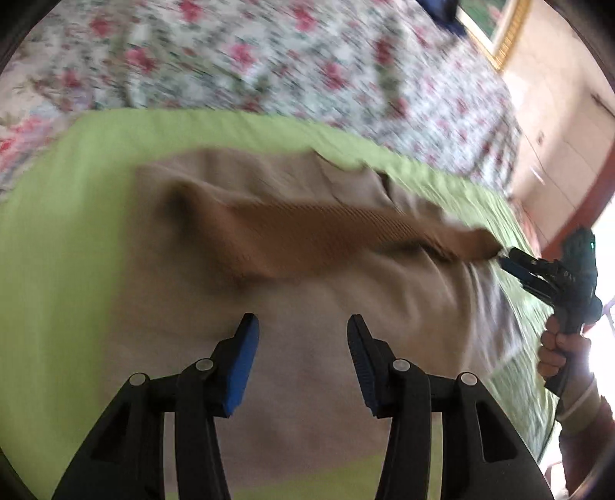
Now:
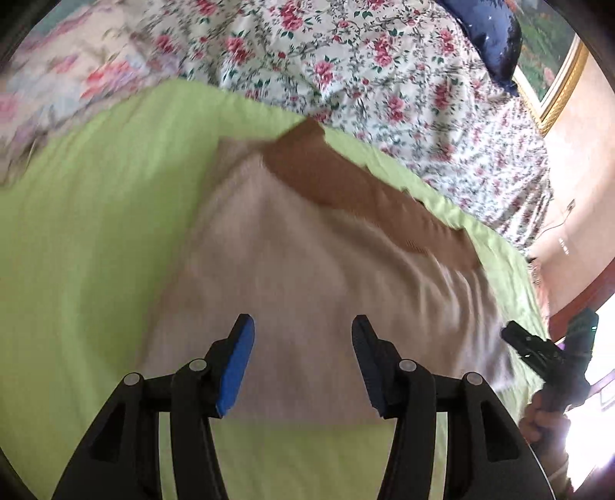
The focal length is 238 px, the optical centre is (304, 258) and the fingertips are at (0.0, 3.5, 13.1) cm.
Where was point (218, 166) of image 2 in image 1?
[141, 197]
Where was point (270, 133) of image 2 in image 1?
[194, 142]
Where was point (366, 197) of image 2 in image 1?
[320, 189]
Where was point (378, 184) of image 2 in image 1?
[330, 169]
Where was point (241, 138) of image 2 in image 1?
[163, 157]
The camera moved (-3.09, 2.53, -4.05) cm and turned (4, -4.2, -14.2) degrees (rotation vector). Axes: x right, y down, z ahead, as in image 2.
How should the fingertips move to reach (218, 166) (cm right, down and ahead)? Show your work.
Same point in image 1: (141, 197)
Lens distortion: too large to triangulate
Depth: about 22.0 cm
Right of the camera: about -8.8 cm
Down from the camera: about -9.5 cm
From the fingertips = (right, down, depth) - fingertips = (-8.8, -9.5, 22.0) - (0.0, 3.5, 13.1) = (-8.8, -13.0, 8.9) cm
Between the fingers? no
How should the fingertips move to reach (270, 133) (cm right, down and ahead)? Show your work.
Same point in image 1: (194, 142)
Lens distortion: too large to triangulate
Depth: about 29.0 cm
Right of the camera: about -4.6 cm
Down from the camera: about -17.0 cm
From the fingertips = (right, down, depth) - fingertips = (-4.6, -17.0, 29.0) - (0.0, 3.5, 13.1) = (-4.6, -20.5, 15.9) cm
Between the fingers? no
